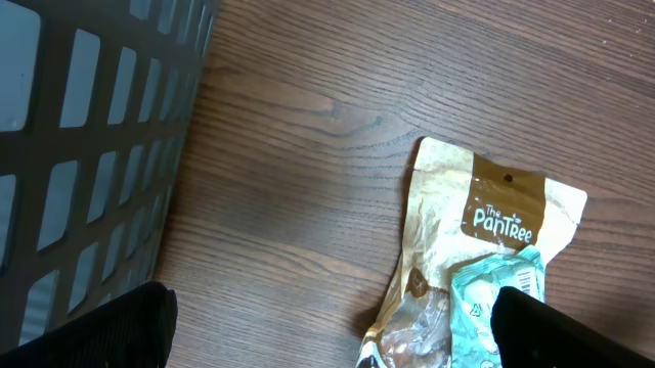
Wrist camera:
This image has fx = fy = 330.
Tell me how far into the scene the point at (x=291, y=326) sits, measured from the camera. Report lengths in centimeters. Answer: Roughly 29 centimeters from the viewpoint.
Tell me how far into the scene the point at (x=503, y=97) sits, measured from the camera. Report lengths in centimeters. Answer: Roughly 26 centimeters from the viewpoint.
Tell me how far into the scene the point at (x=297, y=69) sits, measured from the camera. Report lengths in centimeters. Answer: Roughly 25 centimeters from the viewpoint.
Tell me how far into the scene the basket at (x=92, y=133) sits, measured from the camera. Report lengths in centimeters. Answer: Roughly 12 centimeters from the viewpoint.
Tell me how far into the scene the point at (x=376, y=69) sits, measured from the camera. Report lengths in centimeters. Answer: Roughly 25 centimeters from the viewpoint.
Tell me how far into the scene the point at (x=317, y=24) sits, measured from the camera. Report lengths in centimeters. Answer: Roughly 24 centimeters from the viewpoint.
